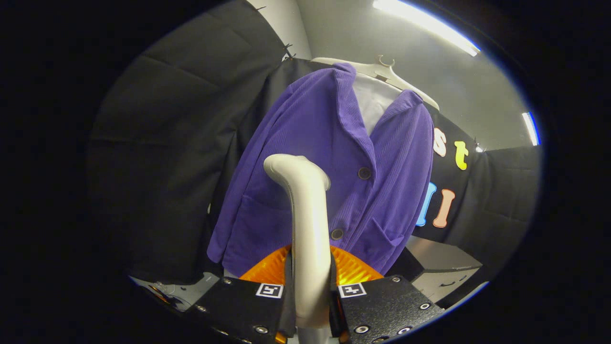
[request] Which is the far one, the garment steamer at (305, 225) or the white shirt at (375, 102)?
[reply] The white shirt.
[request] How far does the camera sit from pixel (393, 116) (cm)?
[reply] 23.6 centimeters.
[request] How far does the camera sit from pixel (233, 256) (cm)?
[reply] 22.7 centimeters.
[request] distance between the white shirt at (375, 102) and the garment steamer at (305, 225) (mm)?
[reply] 297 millimeters.
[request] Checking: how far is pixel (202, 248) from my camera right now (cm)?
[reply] 62.6 centimeters.
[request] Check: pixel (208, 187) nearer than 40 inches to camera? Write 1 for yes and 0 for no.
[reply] 1
